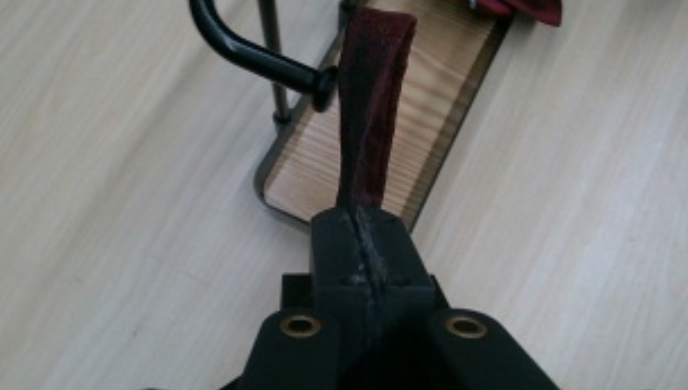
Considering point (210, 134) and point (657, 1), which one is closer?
point (210, 134)

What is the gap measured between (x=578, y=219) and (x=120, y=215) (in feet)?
0.968

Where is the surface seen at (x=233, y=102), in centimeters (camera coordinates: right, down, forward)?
(-7.8, -6.4, 34.0)

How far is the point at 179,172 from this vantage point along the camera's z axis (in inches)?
12.74

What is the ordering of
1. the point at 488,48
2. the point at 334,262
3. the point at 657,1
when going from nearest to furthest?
the point at 334,262, the point at 488,48, the point at 657,1

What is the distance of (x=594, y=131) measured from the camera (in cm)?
33.7

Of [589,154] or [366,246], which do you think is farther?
[589,154]

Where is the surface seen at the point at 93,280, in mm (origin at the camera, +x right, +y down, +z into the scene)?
(-161, 55, 300)

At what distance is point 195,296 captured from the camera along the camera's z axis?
0.979 ft

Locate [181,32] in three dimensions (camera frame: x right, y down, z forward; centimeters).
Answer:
(-12.0, -11.9, 35.7)

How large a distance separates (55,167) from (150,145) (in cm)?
6.7

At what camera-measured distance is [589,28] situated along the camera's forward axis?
14.23 inches

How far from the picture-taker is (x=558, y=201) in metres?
0.322

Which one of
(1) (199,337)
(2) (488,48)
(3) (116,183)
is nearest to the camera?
(1) (199,337)

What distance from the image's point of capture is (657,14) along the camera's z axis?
0.365 meters

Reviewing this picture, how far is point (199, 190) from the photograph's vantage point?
320mm

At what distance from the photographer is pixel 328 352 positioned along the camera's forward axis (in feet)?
0.221

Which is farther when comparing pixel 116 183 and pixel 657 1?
pixel 657 1

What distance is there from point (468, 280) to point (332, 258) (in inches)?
9.02

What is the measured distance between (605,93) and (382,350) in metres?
0.326

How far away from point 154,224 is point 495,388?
28.9cm

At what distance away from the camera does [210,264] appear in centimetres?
30.5

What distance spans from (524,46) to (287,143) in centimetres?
18.1
